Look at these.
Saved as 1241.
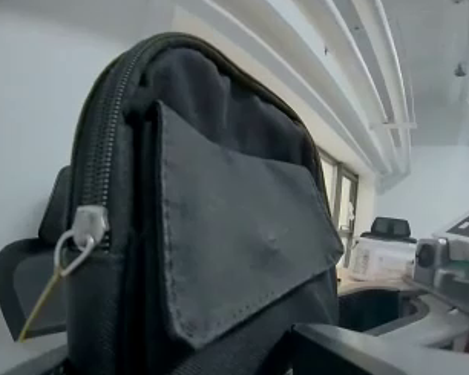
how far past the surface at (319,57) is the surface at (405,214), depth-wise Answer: 2.5 metres.
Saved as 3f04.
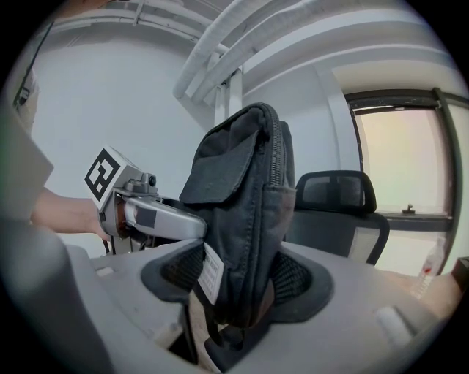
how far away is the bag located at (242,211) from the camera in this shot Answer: 0.1 metres.
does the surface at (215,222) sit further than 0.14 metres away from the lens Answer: Nope.
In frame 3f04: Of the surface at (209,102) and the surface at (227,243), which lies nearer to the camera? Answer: The surface at (227,243).
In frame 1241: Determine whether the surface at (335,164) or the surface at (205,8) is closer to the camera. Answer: The surface at (205,8).
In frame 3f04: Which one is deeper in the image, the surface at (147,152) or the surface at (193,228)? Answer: The surface at (147,152).
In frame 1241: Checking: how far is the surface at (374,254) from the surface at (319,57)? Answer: 1.2 metres.
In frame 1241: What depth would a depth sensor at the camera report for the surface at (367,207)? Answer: 3.5 metres.
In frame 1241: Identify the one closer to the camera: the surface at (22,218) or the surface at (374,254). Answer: The surface at (22,218).
